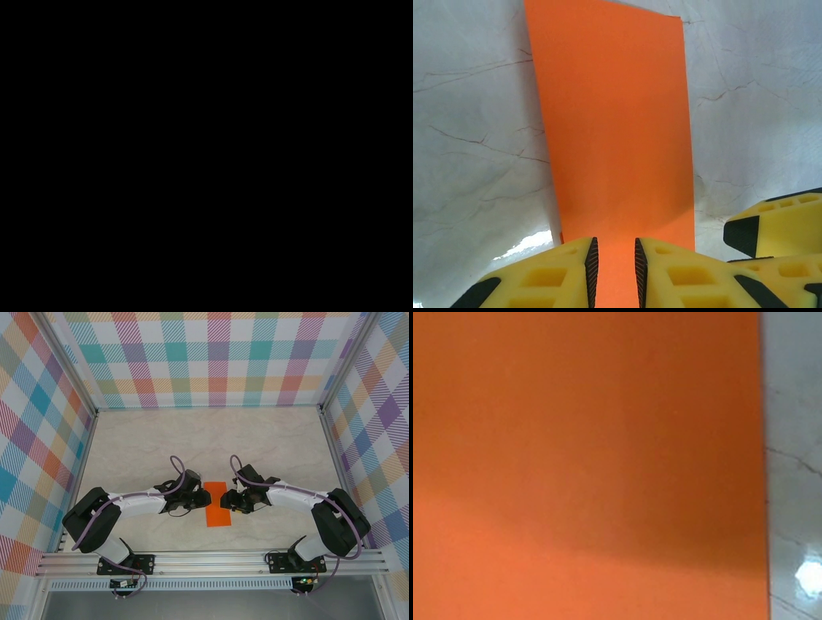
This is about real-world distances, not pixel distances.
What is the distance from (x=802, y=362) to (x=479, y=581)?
9.1 cm

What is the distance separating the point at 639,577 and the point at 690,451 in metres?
0.029

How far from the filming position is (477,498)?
136 mm

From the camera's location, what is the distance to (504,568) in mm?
139

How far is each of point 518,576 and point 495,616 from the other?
0.016m

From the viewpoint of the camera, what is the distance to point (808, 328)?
0.288 ft

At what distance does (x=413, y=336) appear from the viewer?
130 millimetres

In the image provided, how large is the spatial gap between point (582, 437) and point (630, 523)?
18 millimetres

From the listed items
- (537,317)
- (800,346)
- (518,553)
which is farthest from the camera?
(518,553)

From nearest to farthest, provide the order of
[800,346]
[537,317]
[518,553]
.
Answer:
[800,346] < [537,317] < [518,553]

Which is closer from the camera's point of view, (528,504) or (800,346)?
(800,346)

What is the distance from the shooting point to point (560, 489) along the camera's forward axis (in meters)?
0.122

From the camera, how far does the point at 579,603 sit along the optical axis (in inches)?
5.11

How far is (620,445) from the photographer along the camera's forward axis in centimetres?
11.1

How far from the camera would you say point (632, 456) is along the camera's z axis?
110 mm

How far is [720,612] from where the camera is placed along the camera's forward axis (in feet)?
0.364

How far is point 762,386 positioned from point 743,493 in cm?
1.8

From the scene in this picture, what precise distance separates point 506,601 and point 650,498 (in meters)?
0.052

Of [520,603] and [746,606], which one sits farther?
[520,603]

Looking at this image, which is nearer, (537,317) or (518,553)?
(537,317)

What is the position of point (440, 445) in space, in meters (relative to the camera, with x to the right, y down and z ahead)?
(-0.039, -0.004, 0.137)

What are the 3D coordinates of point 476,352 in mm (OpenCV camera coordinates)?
(-28, -22, 122)

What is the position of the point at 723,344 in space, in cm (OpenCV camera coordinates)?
(1.6, -1.8, 9.5)
